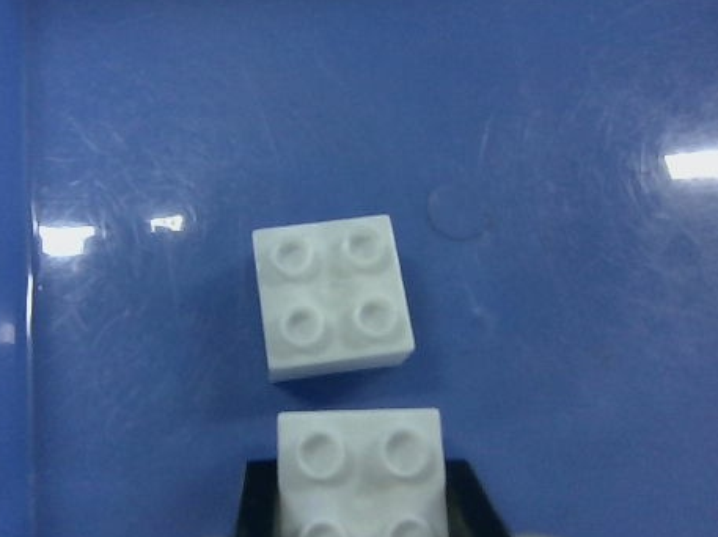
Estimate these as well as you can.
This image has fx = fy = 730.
distance camera to pixel column 38, row 258: 17.9 centimeters.
sensor-to-pixel column 670, row 181 distance: 20.3 centimeters.
pixel column 192, row 402 ↔ pixel column 670, row 181 distance: 13.9 centimeters.
pixel column 187, row 388 depth estimate: 17.3 centimeters.
pixel column 478, row 332 camera depth: 18.5 centimeters.
